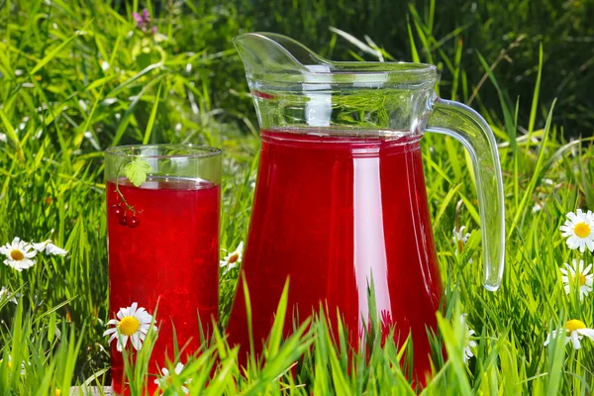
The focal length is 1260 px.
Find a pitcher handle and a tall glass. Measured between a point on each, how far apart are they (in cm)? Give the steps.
Pitcher handle: pixel (484, 178), depth ≈ 73.6 cm
Tall glass: pixel (160, 249), depth ≈ 73.2 cm
Gap across the image ≈ 19.3 cm
Depth gap = 73.6 - 73.2 = 0.4 cm
Distance = √(gap across the image² + depth gap²) = √(19.3² + 0.4²) = 19.3 cm
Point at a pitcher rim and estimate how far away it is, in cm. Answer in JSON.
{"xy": [344, 63], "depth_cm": 77.0}
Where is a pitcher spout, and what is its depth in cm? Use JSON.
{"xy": [276, 55], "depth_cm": 73.1}
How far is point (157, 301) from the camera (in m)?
0.714
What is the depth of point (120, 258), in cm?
73.7
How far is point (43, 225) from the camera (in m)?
0.934
